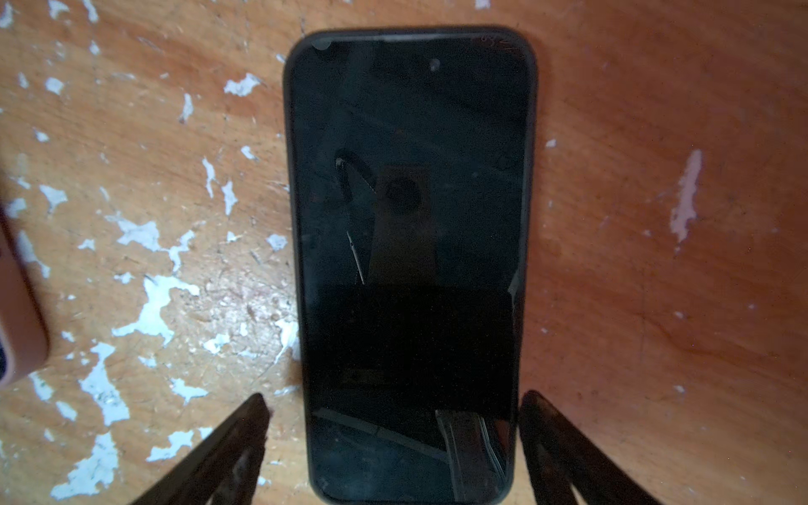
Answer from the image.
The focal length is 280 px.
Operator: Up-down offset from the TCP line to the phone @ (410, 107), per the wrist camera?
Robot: up: 8.4 centimeters
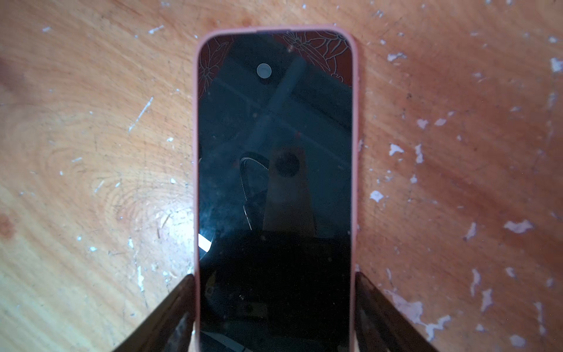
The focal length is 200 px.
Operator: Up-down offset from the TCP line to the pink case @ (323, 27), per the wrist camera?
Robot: up: 10.4 centimeters
